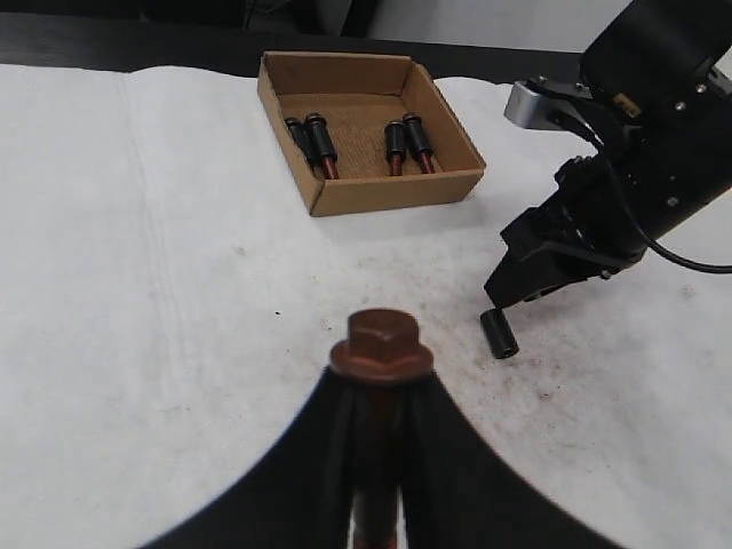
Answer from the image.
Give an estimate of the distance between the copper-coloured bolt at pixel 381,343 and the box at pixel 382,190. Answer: About 35 centimetres.
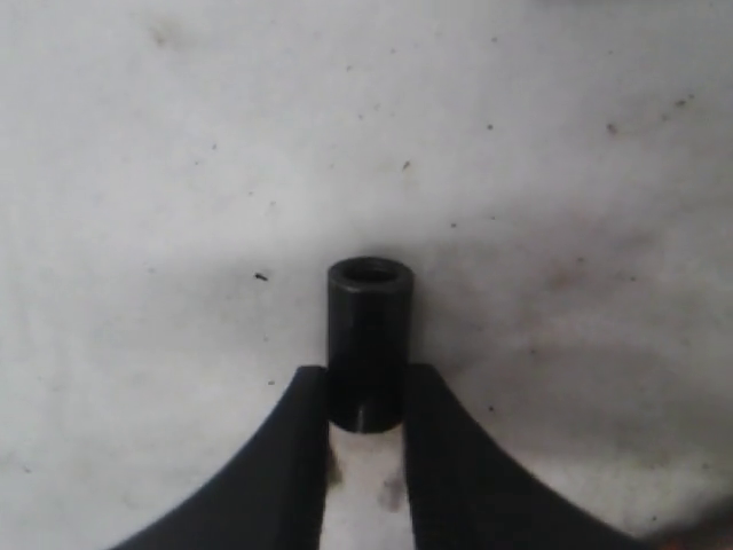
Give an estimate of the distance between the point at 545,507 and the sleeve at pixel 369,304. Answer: About 5 centimetres.
